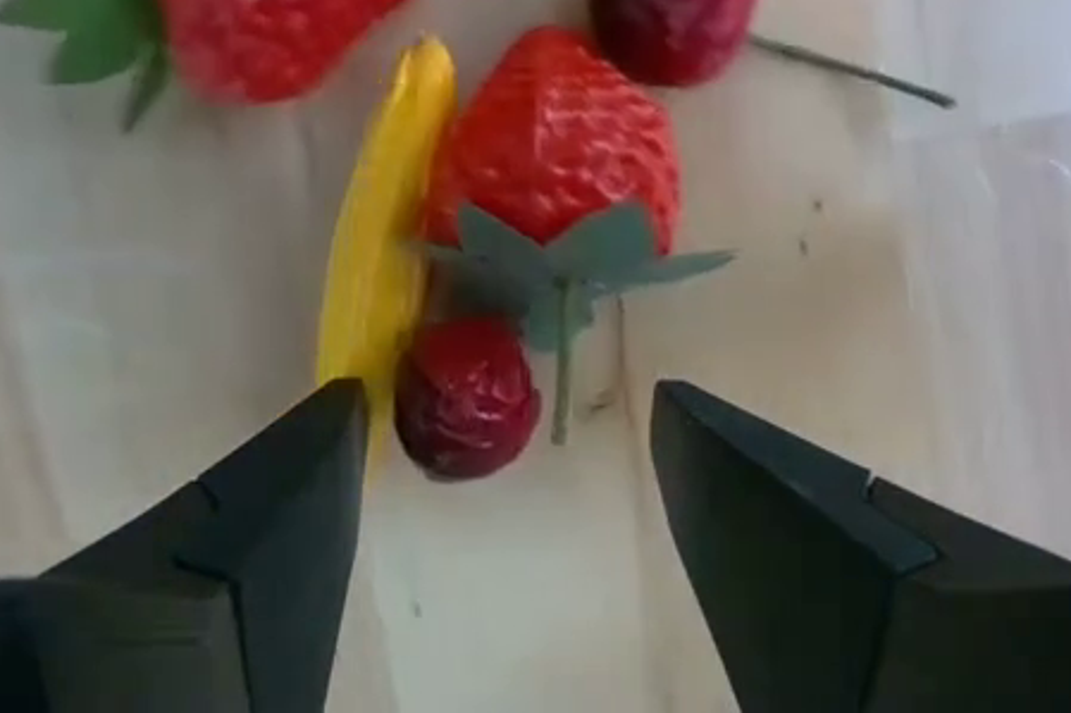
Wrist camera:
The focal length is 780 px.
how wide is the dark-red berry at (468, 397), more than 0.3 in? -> yes
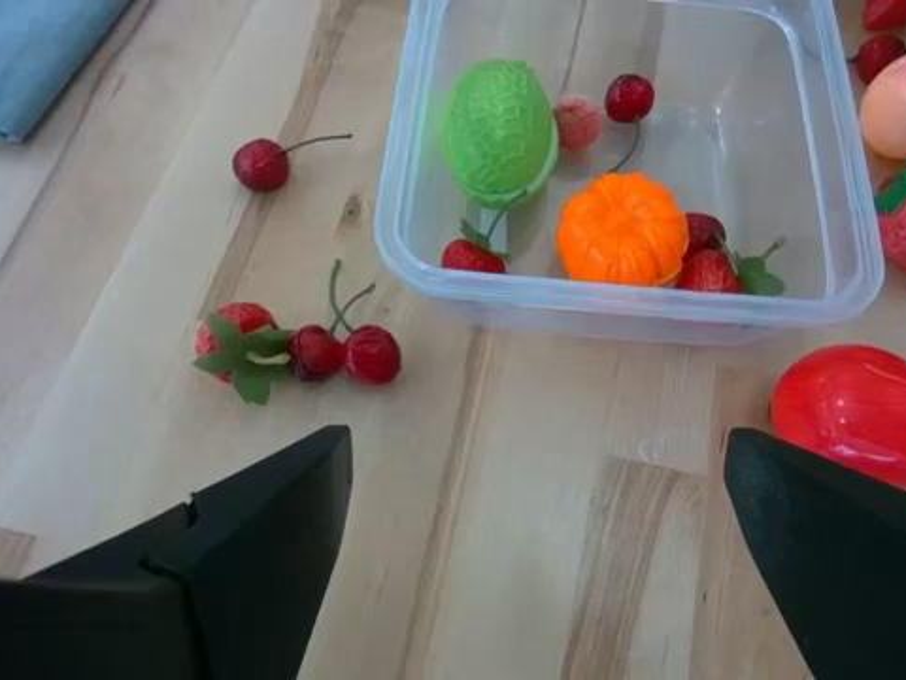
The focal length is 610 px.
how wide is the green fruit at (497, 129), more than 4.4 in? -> no
